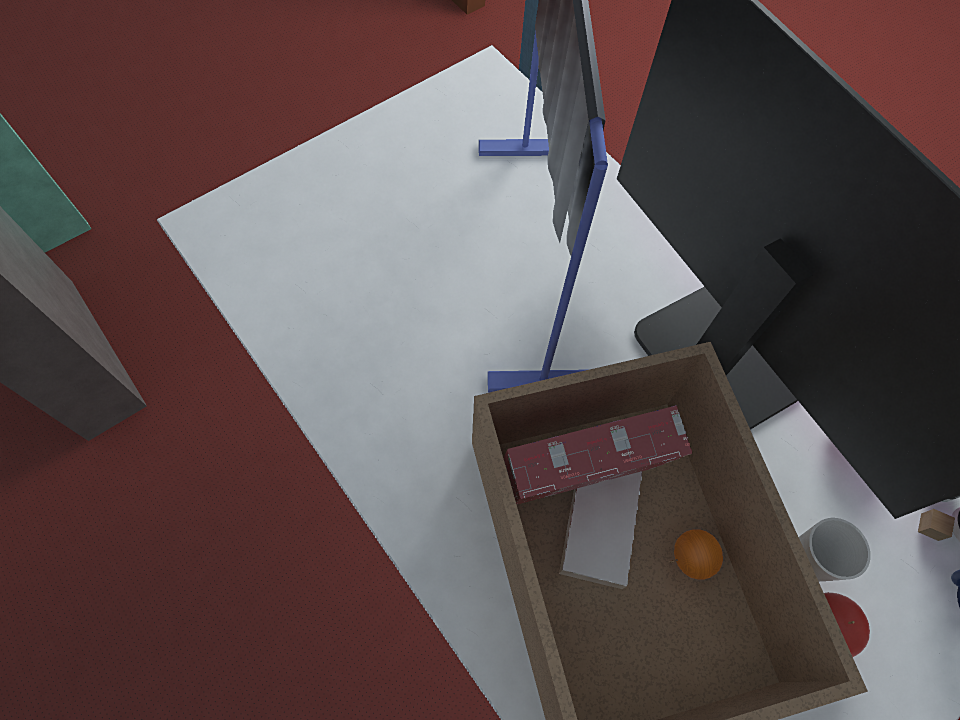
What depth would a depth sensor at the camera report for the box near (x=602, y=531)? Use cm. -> 87.4
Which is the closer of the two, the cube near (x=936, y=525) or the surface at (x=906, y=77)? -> cube near (x=936, y=525)
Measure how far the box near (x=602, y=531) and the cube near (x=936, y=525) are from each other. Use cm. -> 44.1
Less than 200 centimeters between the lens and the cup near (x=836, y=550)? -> yes
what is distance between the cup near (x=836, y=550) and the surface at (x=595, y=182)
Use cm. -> 58.0
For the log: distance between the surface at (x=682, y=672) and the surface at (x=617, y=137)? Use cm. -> 177.5
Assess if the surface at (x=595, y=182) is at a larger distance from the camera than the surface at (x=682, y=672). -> no
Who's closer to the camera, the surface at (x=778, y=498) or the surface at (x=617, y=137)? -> surface at (x=778, y=498)
